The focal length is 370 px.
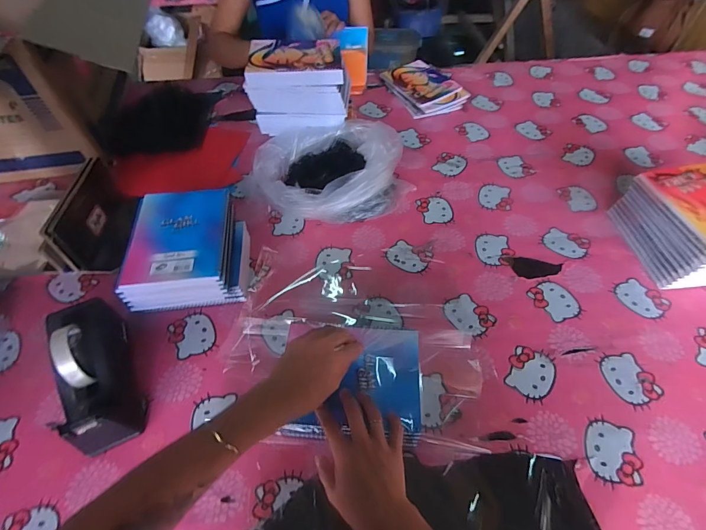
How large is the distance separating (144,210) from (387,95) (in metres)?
0.76

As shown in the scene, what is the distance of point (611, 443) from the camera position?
0.53 meters

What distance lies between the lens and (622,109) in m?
1.05

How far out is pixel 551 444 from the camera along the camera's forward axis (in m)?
0.53

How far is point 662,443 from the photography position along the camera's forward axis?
531 mm

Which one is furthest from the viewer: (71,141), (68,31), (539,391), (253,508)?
(68,31)

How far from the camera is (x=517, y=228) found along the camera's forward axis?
2.533 ft

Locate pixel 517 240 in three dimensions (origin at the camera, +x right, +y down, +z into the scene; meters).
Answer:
(0.333, -0.050, 0.752)

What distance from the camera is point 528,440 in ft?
1.74

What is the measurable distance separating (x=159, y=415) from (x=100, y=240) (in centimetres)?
38.9

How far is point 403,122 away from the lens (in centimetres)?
100.6

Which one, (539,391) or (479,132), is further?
(479,132)

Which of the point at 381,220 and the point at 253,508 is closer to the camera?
the point at 253,508

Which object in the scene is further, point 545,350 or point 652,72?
point 652,72

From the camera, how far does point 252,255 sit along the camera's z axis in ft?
2.43

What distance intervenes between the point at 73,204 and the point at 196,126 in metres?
0.42

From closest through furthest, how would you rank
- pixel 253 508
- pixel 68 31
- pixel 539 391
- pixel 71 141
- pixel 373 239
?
pixel 253 508, pixel 539 391, pixel 373 239, pixel 71 141, pixel 68 31

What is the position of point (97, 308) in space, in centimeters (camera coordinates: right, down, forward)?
(-39.1, 6.7, 56.7)

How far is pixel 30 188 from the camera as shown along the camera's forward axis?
0.88 metres

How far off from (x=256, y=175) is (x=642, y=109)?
1.09m

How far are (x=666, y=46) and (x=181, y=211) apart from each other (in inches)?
95.44

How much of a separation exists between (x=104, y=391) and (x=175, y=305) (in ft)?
0.50

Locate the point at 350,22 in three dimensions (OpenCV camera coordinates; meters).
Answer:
(-0.009, -0.788, 1.205)
